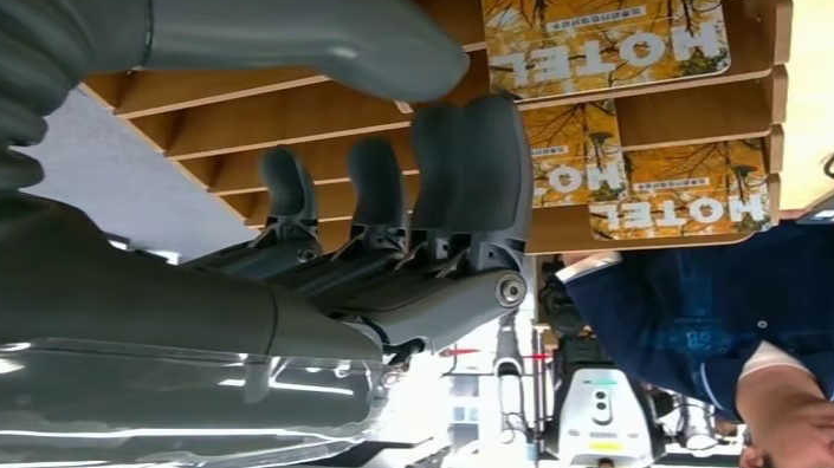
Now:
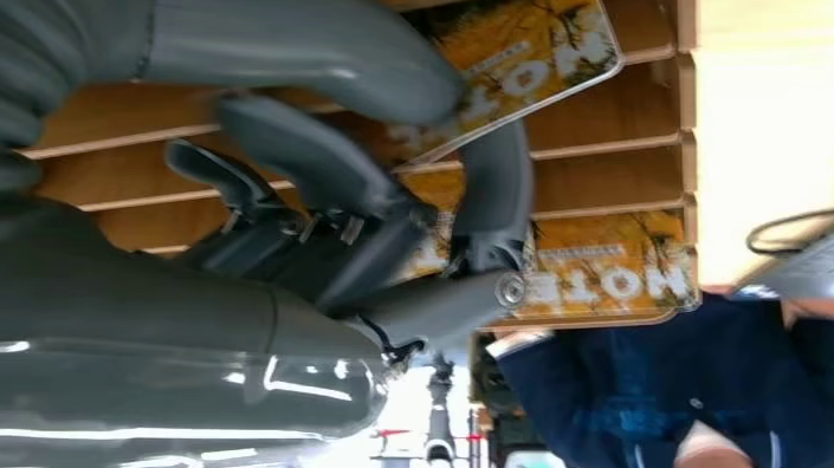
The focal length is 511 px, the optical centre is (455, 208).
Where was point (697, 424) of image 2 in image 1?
[763, 344]
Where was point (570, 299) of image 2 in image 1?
[662, 224]
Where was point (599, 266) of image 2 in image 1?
[687, 196]
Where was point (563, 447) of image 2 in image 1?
[629, 364]
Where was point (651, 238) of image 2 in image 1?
[735, 171]
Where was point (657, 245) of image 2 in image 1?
[740, 177]
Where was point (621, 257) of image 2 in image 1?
[707, 188]
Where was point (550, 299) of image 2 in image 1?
[644, 224]
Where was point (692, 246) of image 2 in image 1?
[775, 174]
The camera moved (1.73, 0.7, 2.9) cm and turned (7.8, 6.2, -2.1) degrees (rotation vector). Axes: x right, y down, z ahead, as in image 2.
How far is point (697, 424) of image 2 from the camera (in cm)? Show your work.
Match in image 1: (763, 344)
Lens distortion: small
Corrected for the turn = (763, 344) rotated by (-7.8, -6.2, 2.1) degrees = (698, 422)
Disparity in y = 422 - 424 = -2 px, too small to triangulate
Depth by eye ≈ 77.3 cm
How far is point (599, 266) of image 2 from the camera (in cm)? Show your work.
Match in image 1: (687, 196)
Lens distortion: small
Corrected for the turn = (687, 196) rotated by (-7.8, -6.2, 2.1) degrees = (624, 272)
Disparity in x = 624 - 599 = 25 px
Pixels from centre = 624 - 455 = 169 px
Depth = (focal length * move right - pixels from centre * move ahead) / disparity = (511 * 1.73 - 169 * 2.9) / 25 = (884.03 - 490.1) / 25 = 393.93 / 25 = 15.8 cm
